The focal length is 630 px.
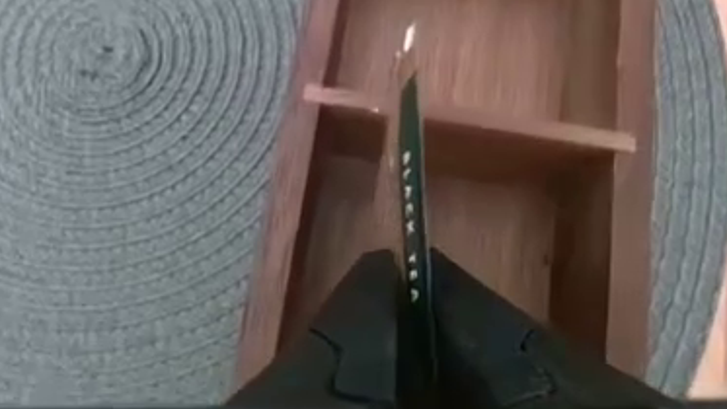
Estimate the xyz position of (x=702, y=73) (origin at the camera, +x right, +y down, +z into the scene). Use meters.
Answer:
(0.103, -0.040, 0.194)

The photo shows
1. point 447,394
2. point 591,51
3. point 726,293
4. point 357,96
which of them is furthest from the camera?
point 726,293

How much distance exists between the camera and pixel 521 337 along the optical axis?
0.073 m

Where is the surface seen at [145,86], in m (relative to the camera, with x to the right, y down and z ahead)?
(-0.067, -0.036, 0.188)

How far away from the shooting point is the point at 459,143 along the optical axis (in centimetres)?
14.9

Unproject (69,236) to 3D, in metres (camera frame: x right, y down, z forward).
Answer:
(-0.084, 0.009, 0.177)

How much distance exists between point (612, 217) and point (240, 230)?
98 millimetres

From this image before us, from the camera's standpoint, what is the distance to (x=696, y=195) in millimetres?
185

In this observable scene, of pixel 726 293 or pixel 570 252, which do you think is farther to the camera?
pixel 726 293

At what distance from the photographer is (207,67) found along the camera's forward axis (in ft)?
0.624

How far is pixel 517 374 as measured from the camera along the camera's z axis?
0.215 feet

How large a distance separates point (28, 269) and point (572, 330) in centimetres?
14.4

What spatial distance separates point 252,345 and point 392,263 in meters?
0.039

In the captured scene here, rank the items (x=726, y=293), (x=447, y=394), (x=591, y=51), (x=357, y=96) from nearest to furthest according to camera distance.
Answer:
(x=447, y=394) < (x=357, y=96) < (x=591, y=51) < (x=726, y=293)

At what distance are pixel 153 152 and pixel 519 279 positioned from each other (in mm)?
109

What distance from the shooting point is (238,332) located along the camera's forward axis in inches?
6.82

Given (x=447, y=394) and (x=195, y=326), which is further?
(x=195, y=326)

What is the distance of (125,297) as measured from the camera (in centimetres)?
17.4

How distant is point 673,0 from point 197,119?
15.3 centimetres

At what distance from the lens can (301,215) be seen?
0.132 metres

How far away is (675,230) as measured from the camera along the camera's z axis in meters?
0.183

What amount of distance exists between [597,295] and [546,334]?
0.066 m

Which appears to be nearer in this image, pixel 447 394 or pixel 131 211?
pixel 447 394
